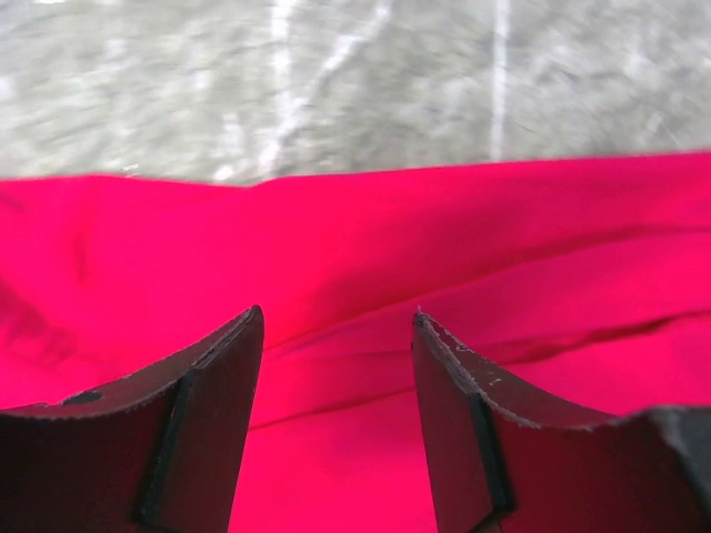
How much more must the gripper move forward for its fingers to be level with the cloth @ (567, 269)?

5.6 cm

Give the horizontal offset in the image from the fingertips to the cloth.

right by 11.1 cm

